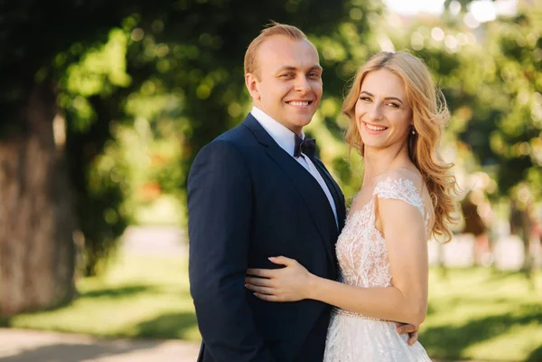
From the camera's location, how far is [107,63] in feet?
27.7

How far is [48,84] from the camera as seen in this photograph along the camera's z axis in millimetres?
9617

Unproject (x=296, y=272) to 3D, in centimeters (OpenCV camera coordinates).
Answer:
(9, 34, 271)

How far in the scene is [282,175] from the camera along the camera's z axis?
9.06 feet

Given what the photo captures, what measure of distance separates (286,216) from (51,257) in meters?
7.54

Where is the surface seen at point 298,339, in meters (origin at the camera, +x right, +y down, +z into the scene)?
(0.10, 0.59, 2.76)

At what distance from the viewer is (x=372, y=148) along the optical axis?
10.6ft

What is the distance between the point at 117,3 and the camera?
26.7 feet

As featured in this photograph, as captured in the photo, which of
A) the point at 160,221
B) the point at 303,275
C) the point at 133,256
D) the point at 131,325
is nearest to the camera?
the point at 303,275

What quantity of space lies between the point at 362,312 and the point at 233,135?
0.87 metres

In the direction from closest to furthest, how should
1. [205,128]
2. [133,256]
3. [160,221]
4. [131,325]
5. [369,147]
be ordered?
1. [369,147]
2. [131,325]
3. [205,128]
4. [133,256]
5. [160,221]

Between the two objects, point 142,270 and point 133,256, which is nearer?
point 142,270

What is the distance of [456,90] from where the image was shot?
41.5 ft

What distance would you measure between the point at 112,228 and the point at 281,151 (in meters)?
10.9

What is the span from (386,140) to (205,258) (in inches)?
39.8

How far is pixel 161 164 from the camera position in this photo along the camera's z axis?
1536cm

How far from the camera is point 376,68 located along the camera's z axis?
315cm

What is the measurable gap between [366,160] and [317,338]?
0.86 meters

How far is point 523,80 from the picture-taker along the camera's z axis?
377 inches

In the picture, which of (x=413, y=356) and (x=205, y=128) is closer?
(x=413, y=356)

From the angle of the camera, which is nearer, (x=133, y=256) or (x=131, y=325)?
(x=131, y=325)

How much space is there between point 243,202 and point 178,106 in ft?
41.9

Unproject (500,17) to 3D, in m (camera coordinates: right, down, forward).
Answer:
(3.05, -2.16, 9.81)
